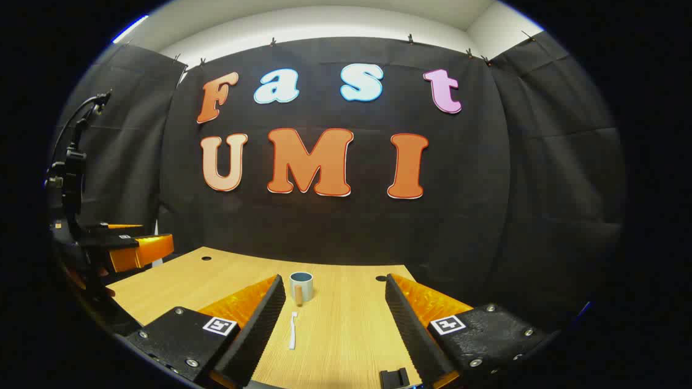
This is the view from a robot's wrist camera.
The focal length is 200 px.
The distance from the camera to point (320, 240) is eighty-three centimetres.
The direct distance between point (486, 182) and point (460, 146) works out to twenty-two centimetres.
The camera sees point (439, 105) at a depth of sixty-nine centimetres.
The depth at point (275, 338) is thirty-two centimetres.
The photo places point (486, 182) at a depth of seventy-one centimetres.
